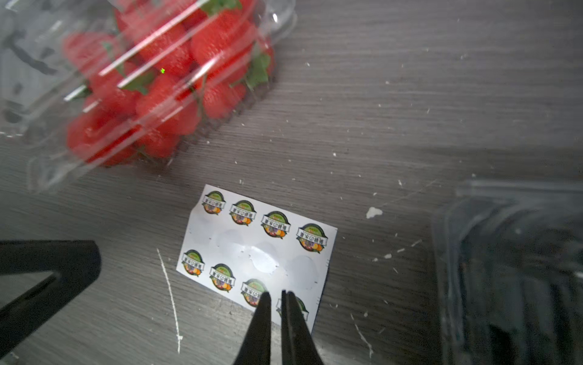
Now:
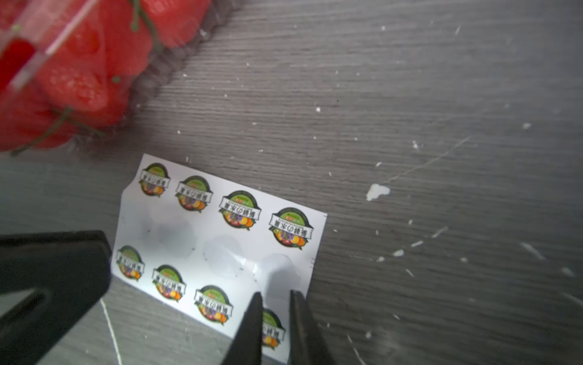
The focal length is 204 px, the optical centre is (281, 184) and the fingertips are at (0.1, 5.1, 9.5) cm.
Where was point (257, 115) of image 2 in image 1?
[292, 155]
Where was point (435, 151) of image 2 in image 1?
[413, 188]
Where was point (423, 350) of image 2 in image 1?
[405, 327]
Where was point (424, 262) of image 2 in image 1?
[406, 263]
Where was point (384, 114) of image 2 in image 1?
[379, 160]
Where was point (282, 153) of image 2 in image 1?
[308, 181]
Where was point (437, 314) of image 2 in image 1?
[415, 302]
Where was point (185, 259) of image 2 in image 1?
[236, 260]
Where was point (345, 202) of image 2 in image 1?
[351, 218]
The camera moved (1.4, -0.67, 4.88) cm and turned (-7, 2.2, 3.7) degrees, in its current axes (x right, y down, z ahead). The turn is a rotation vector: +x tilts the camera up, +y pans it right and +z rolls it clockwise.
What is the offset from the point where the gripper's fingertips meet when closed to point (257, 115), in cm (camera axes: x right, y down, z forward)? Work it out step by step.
In image 1: (292, 155)
Lens distortion: small
Without the rotation = (292, 155) rotated by (7, -2.2, -3.7) degrees = (282, 129)
Shift in x = 282 - 257 = 25 px
Pixels from centre = 282 - 281 = 1 px
Depth = (focal length · move right - pixels from centre · move ahead) / shift = (204 · 1.4 - 1 · 4.88) / 25 = (285.6 - 4.88) / 25 = 280.72 / 25 = 11.2 cm
Right of the camera ≈ -1.3 cm
Down from the camera ≈ -3.5 cm
Offset = (right, down, depth) - fingertips = (-1.3, -3.5, 11.2) - (0.1, 5.1, 9.5) = (-1.4, -8.6, 1.7) cm
Between the fingers? no
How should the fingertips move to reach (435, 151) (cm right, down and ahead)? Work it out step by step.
In image 1: (413, 188)
Lens distortion: small
Without the rotation = (413, 188) rotated by (7, -2.2, -3.7) degrees = (402, 155)
Shift in x = 402 - 435 = -33 px
Pixels from centre = 402 - 281 = 121 px
Depth = (focal length · move right - pixels from centre · move ahead) / shift = (204 · 1.4 - 121 · 4.88) / (-33) = (285.6 - 590.48) / (-33) = -304.88 / (-33) = 9.2 cm
Right of the camera = (x - centre x) · depth / focal length = (435 - 281) · 9.2 / 204 = 6.9 cm
Down from the camera = (y - centre y) · depth / focal length = (151 - 184) · 9.2 / 204 = -1.5 cm
Offset = (right, down, depth) - fingertips = (6.9, -1.5, 9.2) - (0.1, 5.1, 9.5) = (6.8, -6.6, -0.3) cm
Between the fingers? no
